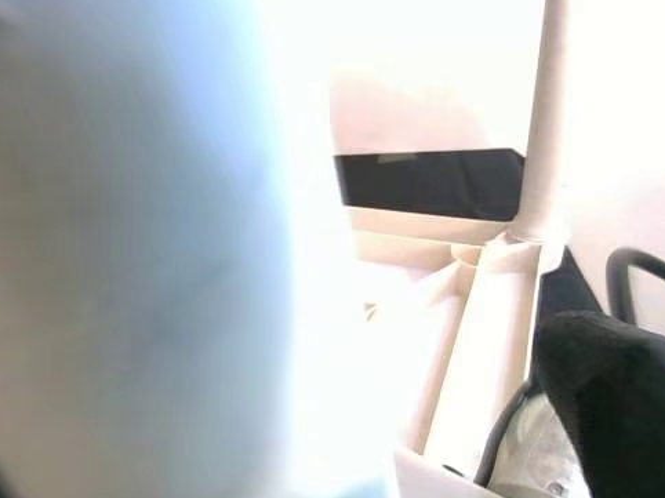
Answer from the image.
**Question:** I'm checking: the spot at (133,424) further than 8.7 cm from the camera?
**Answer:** nope

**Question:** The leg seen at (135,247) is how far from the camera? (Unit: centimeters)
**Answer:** ~7.0 cm

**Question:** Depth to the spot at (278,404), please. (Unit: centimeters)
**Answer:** ~7.0 cm

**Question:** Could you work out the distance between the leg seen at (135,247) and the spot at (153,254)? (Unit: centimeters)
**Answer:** ~0.2 cm

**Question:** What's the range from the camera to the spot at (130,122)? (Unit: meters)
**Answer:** ~0.079 m

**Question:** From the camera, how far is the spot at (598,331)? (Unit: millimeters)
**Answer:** ~83 mm

